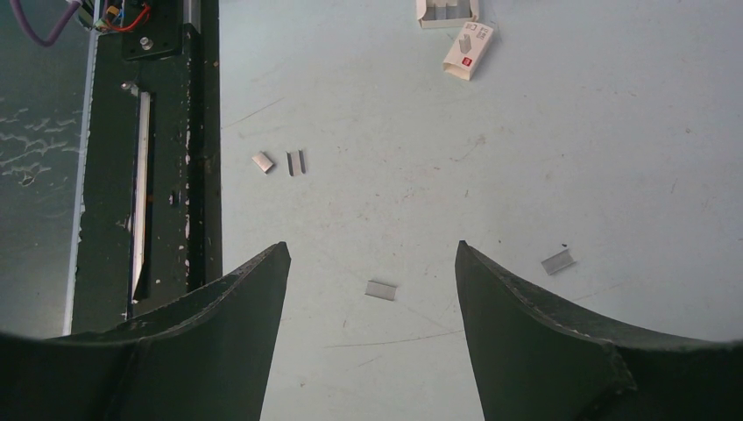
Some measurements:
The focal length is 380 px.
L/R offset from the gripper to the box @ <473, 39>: Right: 10.1cm
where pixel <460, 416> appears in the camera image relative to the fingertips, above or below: Below
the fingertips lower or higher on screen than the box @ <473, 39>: Lower
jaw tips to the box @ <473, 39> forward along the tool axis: 28.8cm
